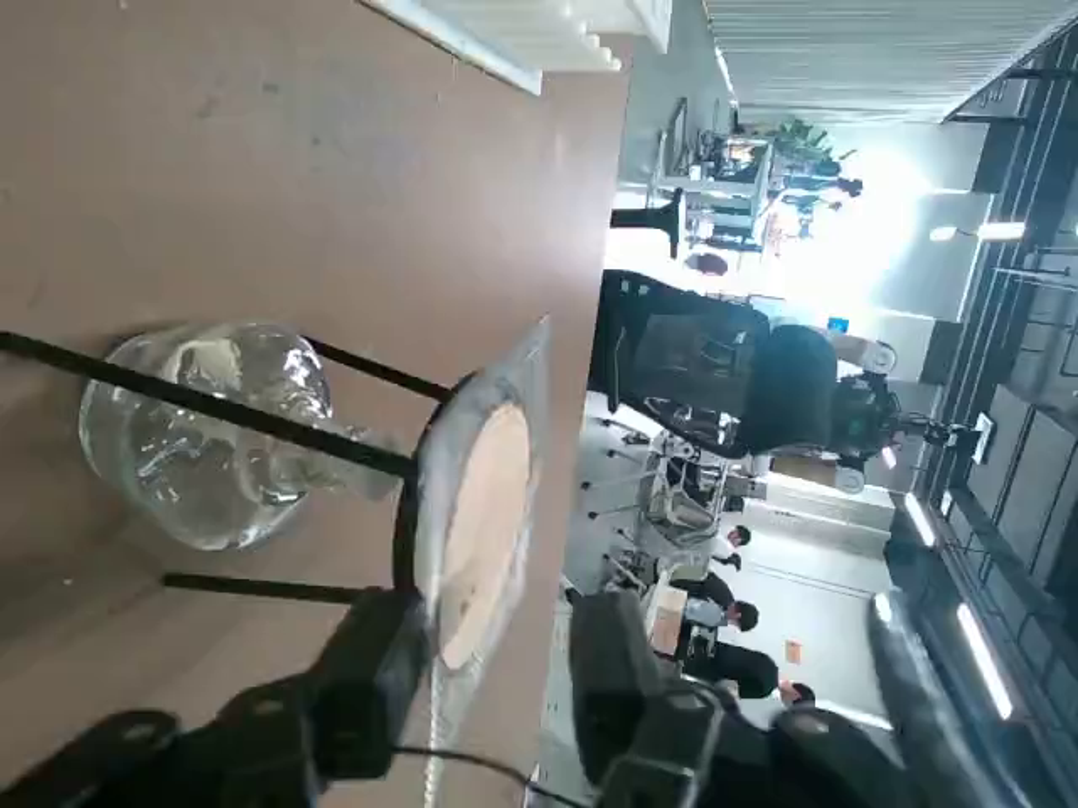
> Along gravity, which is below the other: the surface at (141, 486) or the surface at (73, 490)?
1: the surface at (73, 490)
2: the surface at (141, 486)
1
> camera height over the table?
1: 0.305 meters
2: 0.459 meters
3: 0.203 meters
3
